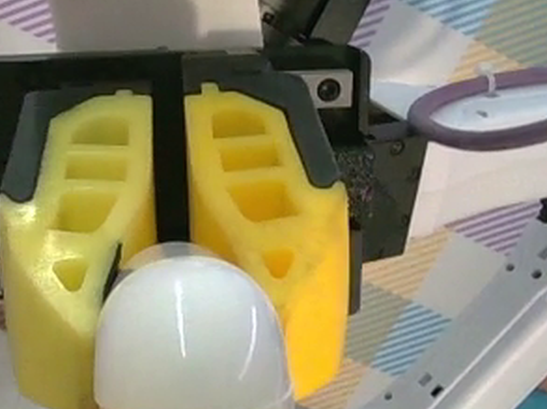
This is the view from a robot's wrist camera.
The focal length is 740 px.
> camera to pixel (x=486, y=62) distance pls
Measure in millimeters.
741 mm
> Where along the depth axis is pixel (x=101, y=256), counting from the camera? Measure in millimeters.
109 mm
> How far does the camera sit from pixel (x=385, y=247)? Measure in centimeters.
30.1 cm
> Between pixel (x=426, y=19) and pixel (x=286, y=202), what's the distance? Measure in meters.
0.633 m
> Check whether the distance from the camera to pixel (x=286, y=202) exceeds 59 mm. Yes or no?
yes
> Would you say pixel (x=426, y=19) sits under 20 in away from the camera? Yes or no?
no
